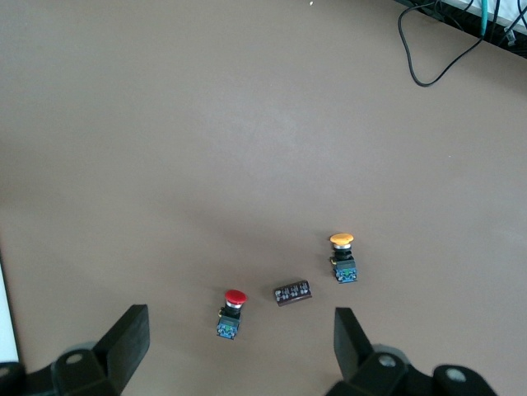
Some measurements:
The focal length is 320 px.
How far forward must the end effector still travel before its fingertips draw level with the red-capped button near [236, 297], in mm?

377

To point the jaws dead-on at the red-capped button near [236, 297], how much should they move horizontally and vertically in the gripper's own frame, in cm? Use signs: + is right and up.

[-4, -16]

